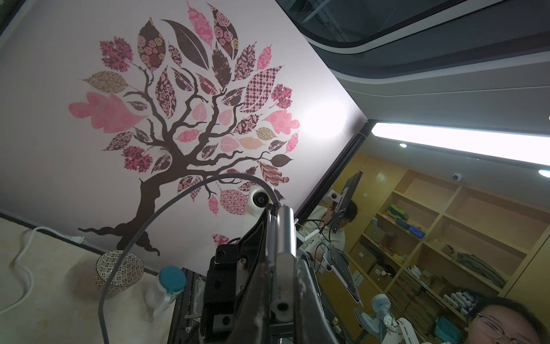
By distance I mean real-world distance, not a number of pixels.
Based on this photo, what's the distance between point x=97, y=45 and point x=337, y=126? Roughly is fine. 826 mm
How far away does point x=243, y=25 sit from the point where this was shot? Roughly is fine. 628 mm
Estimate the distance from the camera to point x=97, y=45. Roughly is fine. 532 mm
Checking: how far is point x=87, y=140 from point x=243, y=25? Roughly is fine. 582 mm
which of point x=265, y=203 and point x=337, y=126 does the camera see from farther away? Point x=337, y=126
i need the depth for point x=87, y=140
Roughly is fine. 573 mm
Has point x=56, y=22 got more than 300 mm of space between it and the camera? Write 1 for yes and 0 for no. 1
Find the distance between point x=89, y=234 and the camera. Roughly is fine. 631 mm
